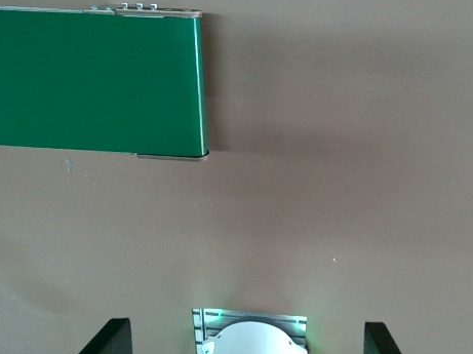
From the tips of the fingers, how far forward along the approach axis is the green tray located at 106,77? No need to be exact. Still 0.27 m.
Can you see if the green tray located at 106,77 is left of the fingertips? Yep
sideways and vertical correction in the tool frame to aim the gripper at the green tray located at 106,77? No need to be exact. Go 0.17 m to the left and 0.14 m up.
